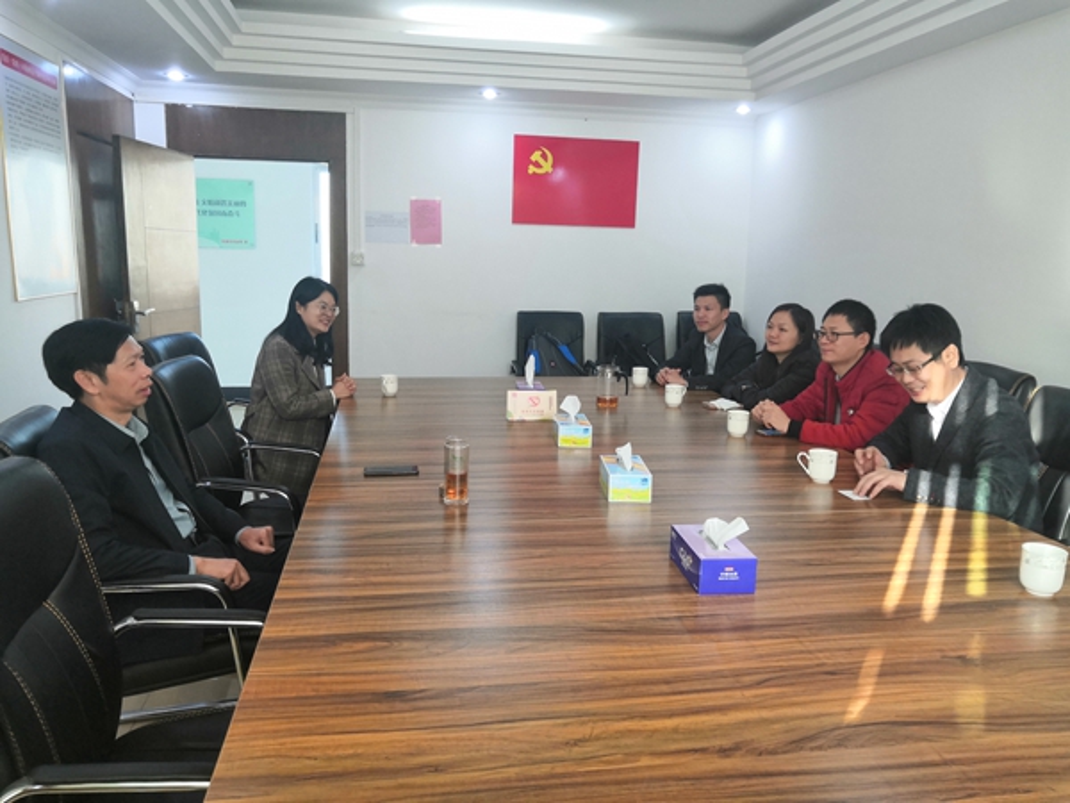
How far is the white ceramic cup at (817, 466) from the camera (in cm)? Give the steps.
Endpoints: (796, 460), (837, 460)
Physical size ≈ 12.7 cm
Size in pixels = 837 − 796 = 41 px
Focal length ≈ 830 px
Distance = focal length × physical size / size in pixels = 830 × 12.7 / 41 = 257.1 cm
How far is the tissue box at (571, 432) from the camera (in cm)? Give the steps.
Endpoints: (554, 431), (592, 431)
Physical size ≈ 13.7 cm
Size in pixels = 592 − 554 = 38 px
Distance = focal length × physical size / size in pixels = 830 × 13.7 / 38 = 299.2 cm
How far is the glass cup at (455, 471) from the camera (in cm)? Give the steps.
Endpoints: (456, 437), (454, 505)
Physical size ≈ 18.0 cm
Size in pixels = √((456 − 454)² + (505 − 437)²) = 68 px
Distance = focal length × physical size / size in pixels = 830 × 18.0 / 68 = 219.7 cm
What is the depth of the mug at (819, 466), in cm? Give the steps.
Endpoints: (796, 459), (837, 459)
Physical size ≈ 12.8 cm
Size in pixels = 837 − 796 = 41 px
Distance = focal length × physical size / size in pixels = 830 × 12.8 / 41 = 259.1 cm
